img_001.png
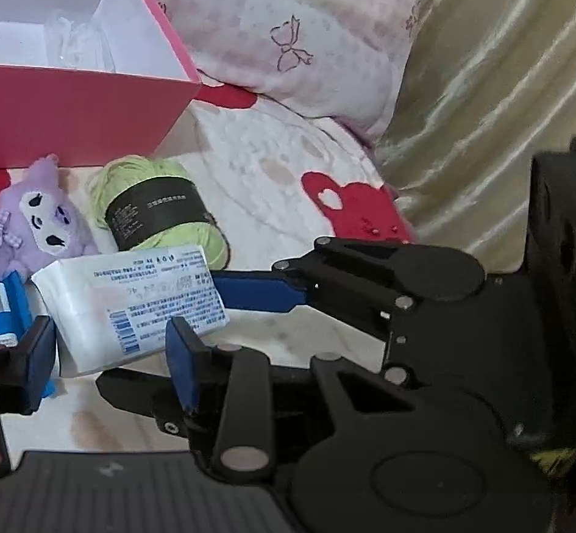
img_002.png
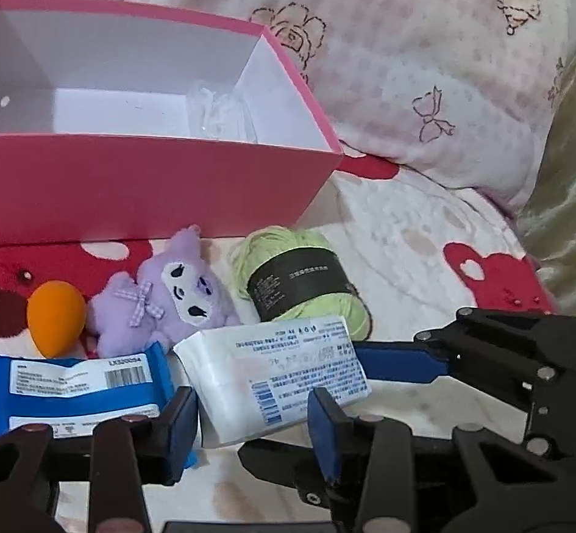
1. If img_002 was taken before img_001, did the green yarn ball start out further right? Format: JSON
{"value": "yes"}
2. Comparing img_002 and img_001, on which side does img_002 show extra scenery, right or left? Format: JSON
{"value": "left"}
